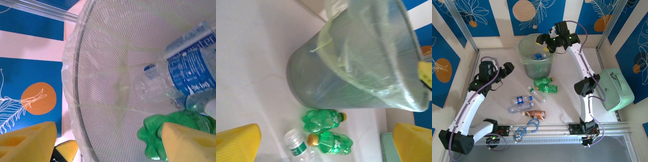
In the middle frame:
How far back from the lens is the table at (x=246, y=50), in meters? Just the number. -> 0.318
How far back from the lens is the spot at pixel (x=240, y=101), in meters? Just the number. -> 0.285
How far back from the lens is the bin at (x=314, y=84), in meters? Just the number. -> 0.302
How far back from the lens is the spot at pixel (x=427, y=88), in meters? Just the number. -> 0.299
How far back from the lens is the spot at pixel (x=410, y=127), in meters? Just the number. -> 0.080
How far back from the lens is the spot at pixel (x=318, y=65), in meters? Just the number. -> 0.275
